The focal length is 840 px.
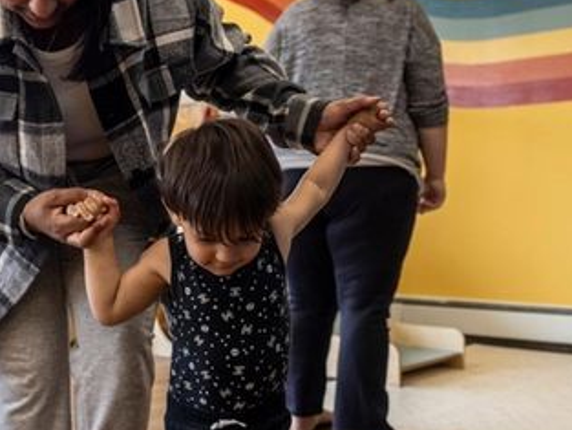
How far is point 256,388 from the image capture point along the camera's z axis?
1121 millimetres

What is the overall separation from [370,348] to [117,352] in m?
1.23

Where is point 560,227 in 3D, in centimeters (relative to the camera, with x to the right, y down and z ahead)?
(119, 5, 396)

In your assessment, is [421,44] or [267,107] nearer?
[267,107]

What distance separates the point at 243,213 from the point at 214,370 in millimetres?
220

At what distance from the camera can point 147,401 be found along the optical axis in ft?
4.00

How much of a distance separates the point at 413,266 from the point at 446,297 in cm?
23

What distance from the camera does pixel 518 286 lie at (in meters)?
4.08

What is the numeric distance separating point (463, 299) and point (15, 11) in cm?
346

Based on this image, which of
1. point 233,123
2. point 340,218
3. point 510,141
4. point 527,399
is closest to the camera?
point 233,123

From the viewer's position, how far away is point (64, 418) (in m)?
1.23

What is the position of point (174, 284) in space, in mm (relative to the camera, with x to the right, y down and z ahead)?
(-152, 95, 1132)

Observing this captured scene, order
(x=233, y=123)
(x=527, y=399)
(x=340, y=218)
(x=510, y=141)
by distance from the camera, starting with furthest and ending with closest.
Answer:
1. (x=510, y=141)
2. (x=527, y=399)
3. (x=340, y=218)
4. (x=233, y=123)

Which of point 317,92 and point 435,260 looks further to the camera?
point 435,260

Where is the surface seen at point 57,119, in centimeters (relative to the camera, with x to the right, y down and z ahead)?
(-32, -13, 113)

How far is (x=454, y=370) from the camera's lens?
11.5 feet

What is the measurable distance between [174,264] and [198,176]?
0.47 feet

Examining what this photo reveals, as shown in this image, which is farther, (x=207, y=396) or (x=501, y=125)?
(x=501, y=125)

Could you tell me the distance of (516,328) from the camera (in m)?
4.07

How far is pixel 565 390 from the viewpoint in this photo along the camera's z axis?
3134 mm

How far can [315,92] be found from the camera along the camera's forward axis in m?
2.37

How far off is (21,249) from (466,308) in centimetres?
333

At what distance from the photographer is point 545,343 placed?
13.1 feet
